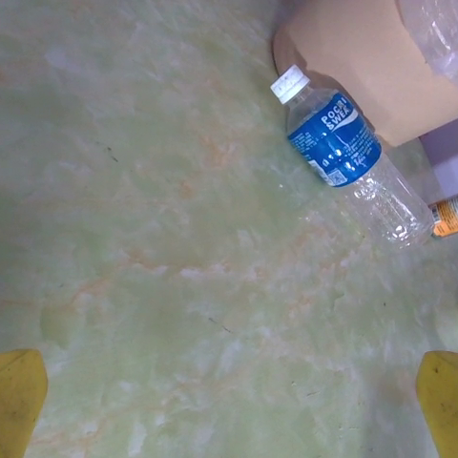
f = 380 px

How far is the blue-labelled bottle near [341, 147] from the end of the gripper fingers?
approx. 0.268 m
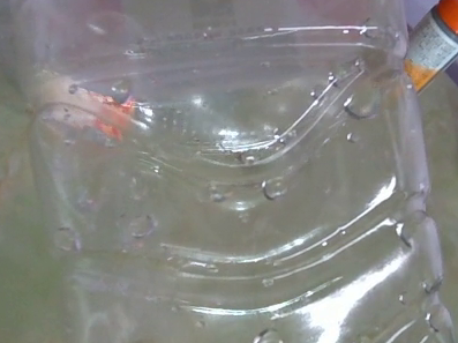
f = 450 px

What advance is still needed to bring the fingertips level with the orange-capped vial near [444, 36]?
approx. 0.377 m
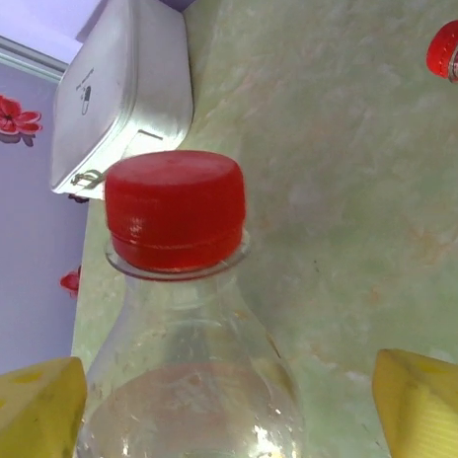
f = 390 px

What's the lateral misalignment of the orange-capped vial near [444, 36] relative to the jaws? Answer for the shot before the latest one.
right 0.135 m
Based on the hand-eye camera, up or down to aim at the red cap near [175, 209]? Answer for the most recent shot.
up
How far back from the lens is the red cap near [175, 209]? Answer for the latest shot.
approx. 0.071 m
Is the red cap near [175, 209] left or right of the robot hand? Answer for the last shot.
left
